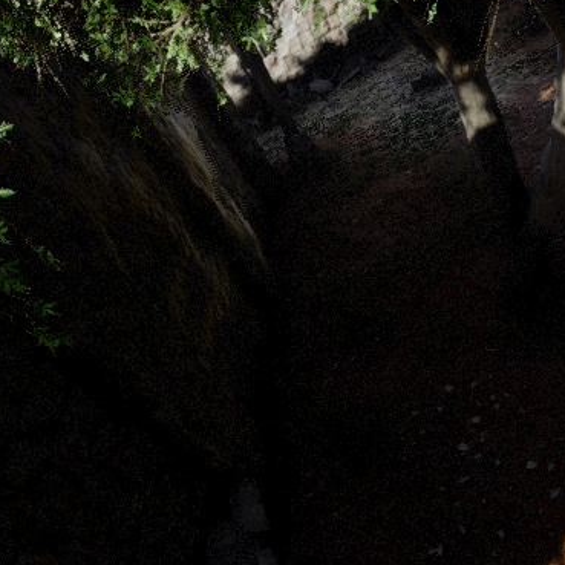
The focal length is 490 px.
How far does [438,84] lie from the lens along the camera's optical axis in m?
14.8

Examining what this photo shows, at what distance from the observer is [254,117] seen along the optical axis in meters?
20.3

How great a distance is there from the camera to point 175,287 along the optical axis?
708 centimetres

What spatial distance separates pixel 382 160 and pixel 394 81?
16.4 feet

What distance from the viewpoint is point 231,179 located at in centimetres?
1223

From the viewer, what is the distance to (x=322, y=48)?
65.1 ft

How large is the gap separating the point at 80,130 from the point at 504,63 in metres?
11.7

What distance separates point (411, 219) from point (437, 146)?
2706mm

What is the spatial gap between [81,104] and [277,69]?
15.1 m

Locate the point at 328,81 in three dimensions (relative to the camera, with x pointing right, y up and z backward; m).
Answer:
(1.67, 7.59, -19.50)

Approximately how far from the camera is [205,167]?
975 cm

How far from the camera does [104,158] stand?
6646 millimetres

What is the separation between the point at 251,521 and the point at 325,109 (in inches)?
608

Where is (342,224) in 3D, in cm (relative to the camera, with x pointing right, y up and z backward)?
(136, 135, -1181)

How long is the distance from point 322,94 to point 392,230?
10.9 metres

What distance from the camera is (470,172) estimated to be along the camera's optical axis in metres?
10.6

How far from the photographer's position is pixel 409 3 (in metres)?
4.87

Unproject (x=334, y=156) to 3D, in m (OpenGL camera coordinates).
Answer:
(1.45, 3.59, -14.62)
